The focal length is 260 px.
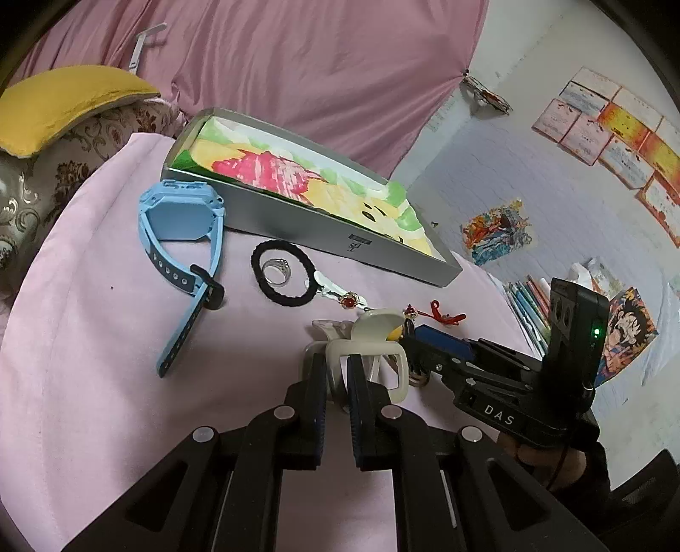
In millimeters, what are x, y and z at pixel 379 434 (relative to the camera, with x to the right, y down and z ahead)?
(13, 41, 69)

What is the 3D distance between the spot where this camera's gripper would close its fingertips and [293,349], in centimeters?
3.2

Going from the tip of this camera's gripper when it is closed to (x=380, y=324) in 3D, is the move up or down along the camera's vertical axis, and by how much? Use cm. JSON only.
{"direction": "up", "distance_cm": 2.0}

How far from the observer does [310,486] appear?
10.1 cm

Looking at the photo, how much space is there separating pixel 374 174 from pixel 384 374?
0.39m

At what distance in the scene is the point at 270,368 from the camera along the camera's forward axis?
0.13 meters

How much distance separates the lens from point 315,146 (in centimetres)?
37.3

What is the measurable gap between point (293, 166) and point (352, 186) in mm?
119

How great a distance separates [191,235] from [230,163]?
13.9 centimetres

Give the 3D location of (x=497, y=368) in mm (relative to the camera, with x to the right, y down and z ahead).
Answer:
(138, 62, 187)

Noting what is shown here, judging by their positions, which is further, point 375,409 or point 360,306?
point 360,306

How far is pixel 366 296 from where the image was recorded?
22.4 cm

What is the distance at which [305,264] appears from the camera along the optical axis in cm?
20.1

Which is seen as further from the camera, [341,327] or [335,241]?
[335,241]

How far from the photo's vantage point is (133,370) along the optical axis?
3.49 inches

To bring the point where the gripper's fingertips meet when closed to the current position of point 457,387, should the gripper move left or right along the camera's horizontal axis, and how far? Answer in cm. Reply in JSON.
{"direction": "right", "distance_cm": 7.8}

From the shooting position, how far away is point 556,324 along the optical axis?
0.472ft

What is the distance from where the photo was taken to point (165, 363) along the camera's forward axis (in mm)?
94

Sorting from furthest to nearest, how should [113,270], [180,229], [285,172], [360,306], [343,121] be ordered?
[343,121] → [285,172] → [360,306] → [180,229] → [113,270]

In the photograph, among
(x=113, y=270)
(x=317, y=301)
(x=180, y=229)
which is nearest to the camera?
(x=113, y=270)

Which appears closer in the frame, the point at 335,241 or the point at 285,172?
the point at 335,241

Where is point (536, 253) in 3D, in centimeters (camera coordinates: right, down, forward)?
(83.5, -17.7, 84.5)

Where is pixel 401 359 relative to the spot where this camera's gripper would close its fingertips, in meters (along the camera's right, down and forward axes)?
(0.039, 0.002, 0.016)

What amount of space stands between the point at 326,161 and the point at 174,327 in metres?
0.37

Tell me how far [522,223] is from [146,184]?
1.26 meters

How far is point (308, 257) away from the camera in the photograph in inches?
7.94

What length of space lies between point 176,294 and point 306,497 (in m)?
0.12
